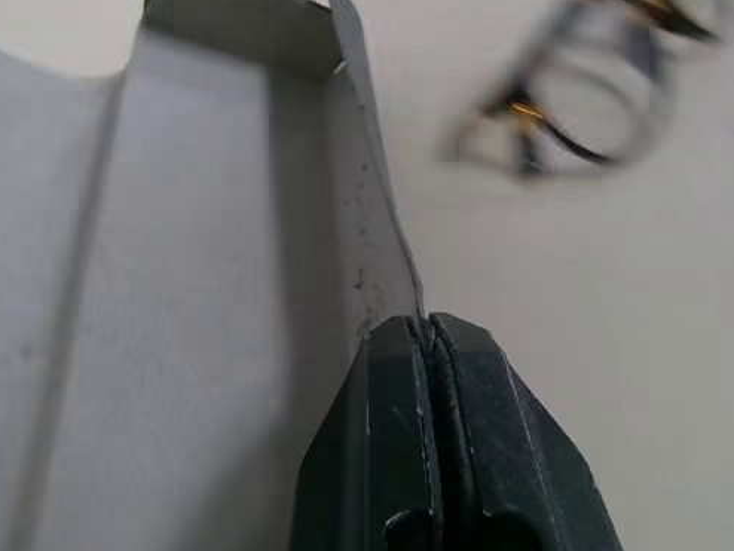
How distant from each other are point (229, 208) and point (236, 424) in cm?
5.3

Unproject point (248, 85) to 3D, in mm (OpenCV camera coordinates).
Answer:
(-32, -51, 158)

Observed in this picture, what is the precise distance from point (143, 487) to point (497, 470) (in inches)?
2.26

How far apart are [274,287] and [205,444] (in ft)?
0.121

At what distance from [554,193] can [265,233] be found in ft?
0.253

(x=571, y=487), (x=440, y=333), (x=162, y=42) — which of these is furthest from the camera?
(x=162, y=42)

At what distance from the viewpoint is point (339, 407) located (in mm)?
71

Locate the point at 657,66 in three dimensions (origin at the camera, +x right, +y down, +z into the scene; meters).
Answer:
(0.090, -0.065, 0.180)

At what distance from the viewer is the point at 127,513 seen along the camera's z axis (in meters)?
0.086

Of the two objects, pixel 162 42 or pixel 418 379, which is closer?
pixel 418 379

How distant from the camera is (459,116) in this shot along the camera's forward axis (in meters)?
0.163

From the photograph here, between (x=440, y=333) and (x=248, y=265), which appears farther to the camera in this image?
(x=248, y=265)

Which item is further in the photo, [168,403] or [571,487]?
[168,403]

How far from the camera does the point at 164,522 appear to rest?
0.284ft

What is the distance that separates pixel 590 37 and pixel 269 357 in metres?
0.147

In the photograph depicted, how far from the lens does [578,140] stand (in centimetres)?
16.4

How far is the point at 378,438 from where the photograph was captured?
2.51 inches

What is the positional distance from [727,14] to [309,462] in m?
0.210

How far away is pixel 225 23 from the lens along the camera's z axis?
0.154m

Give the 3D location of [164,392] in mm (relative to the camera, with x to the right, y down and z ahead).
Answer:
(-35, 20, 100)

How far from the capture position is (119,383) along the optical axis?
0.325 feet

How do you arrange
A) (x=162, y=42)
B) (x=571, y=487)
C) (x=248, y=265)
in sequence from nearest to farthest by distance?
(x=571, y=487) → (x=248, y=265) → (x=162, y=42)

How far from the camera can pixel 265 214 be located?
0.442 ft
